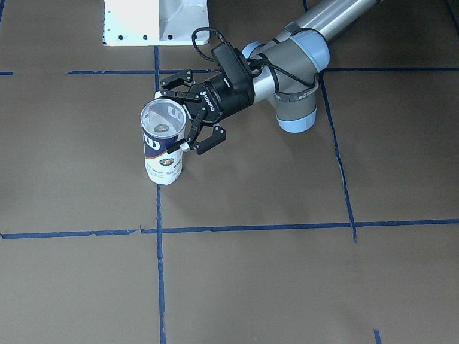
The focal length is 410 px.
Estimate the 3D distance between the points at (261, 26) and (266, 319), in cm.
72.6
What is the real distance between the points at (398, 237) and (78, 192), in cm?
66.9
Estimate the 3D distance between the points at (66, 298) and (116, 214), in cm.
18.7
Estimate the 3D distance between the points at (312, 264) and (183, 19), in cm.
67.1
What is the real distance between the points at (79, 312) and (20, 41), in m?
0.671
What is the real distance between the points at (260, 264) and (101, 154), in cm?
40.7
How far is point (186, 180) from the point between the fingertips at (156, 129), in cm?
19.3
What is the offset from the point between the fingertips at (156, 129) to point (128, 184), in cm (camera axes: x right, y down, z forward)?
-7.1, 9.7, 15.5
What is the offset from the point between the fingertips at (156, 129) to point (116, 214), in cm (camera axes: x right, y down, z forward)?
-9.1, 15.8, 12.4
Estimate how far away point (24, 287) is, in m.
0.781
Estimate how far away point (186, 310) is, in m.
0.777
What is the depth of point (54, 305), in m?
0.768
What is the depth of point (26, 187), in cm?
85.8
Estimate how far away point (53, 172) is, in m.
0.878
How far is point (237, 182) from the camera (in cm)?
88.5
